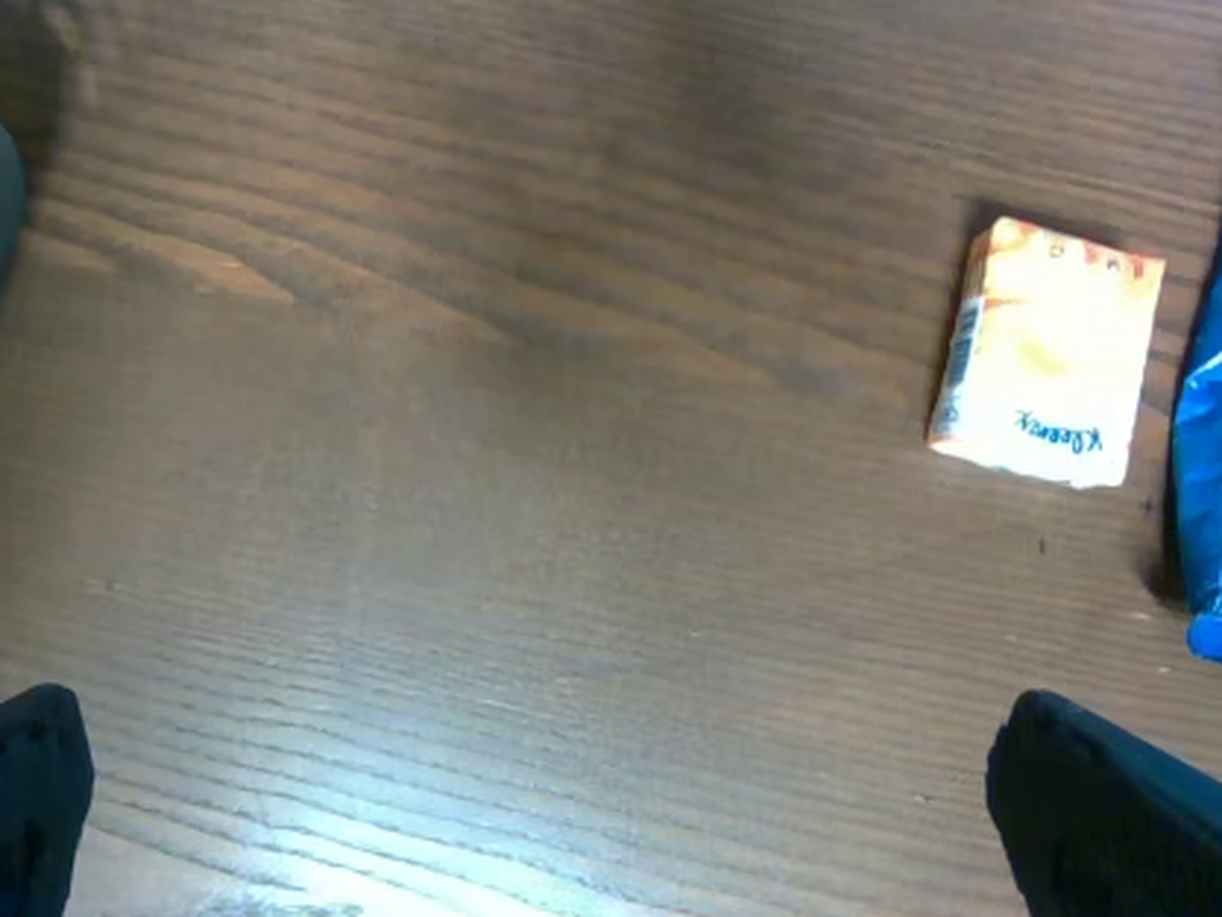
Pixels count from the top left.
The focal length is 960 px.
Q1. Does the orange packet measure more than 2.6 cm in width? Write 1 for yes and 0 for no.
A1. 1

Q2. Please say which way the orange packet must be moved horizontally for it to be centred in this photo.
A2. left

